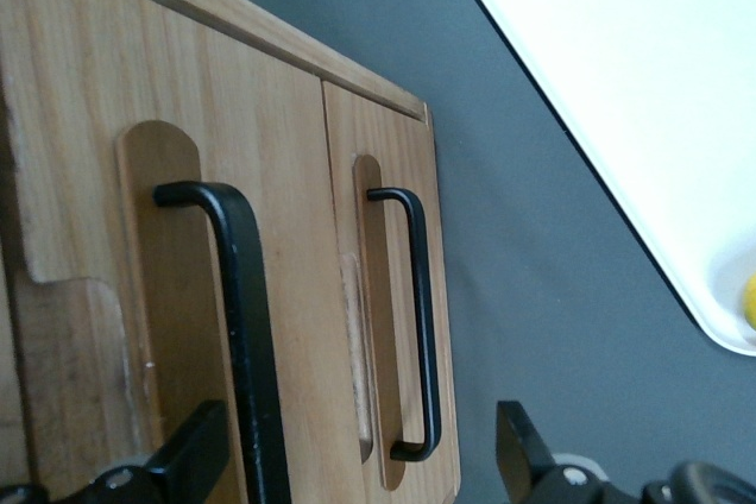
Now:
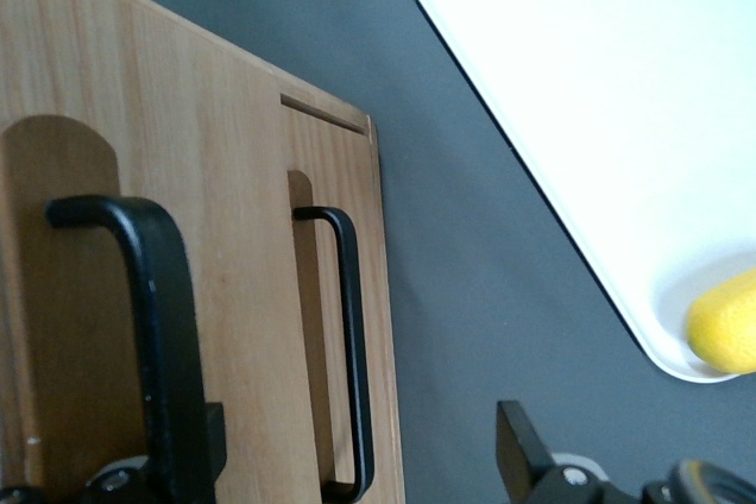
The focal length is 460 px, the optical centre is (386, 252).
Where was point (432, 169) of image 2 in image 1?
[486, 153]
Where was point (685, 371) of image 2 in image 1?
[741, 345]
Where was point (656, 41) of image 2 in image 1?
[715, 20]
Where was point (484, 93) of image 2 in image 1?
[539, 78]
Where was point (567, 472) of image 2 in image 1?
on the gripper
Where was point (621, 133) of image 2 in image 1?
[676, 114]
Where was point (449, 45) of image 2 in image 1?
[505, 33]
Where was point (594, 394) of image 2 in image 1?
[648, 368]
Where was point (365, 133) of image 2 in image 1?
[422, 120]
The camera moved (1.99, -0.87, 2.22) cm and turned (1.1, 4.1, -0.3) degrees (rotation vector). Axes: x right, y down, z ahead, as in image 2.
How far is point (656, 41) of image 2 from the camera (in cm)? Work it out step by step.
Match in image 1: (715, 20)
Lens distortion: small
Corrected for the turn = (715, 20) rotated by (-1.1, -4.1, 0.3) degrees = (666, 43)
Parallax in x = 666 - 656 = 10 px
Pixels from centre = 666 - 386 = 280 px
Depth = (focal length * move right - pixels from centre * move ahead) / parallax = (460 * 1.99 - 280 * 2.22) / 10 = (915.4 - 621.6) / 10 = 293.8 / 10 = 29.4 cm
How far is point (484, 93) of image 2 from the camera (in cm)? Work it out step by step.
Match in image 1: (539, 78)
Lens distortion: small
Corrected for the turn = (539, 78) rotated by (-1.1, -4.1, 0.3) degrees = (503, 92)
Parallax in x = 503 - 484 = 19 px
Pixels from centre = 503 - 386 = 117 px
Depth = (focal length * move right - pixels from centre * move ahead) / parallax = (460 * 1.99 - 117 * 2.22) / 19 = (915.4 - 259.74) / 19 = 655.66 / 19 = 34.5 cm
